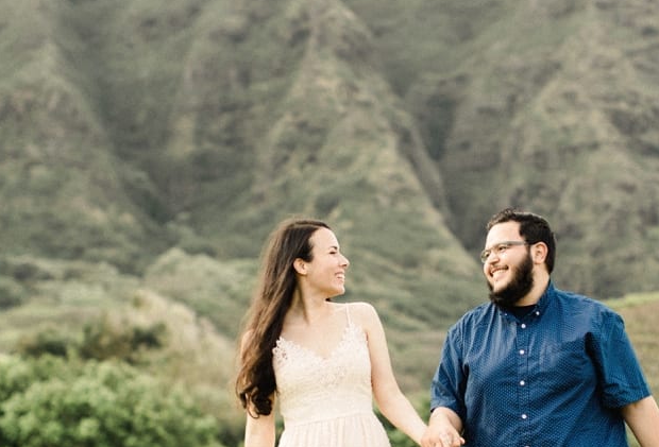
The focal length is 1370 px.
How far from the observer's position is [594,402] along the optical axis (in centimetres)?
661

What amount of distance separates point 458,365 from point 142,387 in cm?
3883

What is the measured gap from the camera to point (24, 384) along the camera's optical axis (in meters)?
43.1

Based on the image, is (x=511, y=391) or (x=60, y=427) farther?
(x=60, y=427)

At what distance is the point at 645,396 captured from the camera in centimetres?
664

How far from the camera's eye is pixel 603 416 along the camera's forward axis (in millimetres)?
6592

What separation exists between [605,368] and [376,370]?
111cm

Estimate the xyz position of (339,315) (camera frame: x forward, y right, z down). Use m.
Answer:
(6.75, 0.05, 0.45)

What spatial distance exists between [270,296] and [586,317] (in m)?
1.55

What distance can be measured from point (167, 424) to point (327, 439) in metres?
37.0

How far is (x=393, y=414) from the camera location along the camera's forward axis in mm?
6700

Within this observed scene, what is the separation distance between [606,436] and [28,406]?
117 ft

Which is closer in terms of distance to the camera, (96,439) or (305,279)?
(305,279)

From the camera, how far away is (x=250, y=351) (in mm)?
6741

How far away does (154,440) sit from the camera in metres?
42.0

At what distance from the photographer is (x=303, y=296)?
6.89 meters

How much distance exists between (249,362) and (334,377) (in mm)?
425

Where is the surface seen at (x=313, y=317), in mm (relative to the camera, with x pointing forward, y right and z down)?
(6814, -81, 469)

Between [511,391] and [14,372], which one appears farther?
[14,372]

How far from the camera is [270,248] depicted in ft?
22.5

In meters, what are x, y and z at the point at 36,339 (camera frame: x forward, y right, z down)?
(80.33, -16.89, 6.72)
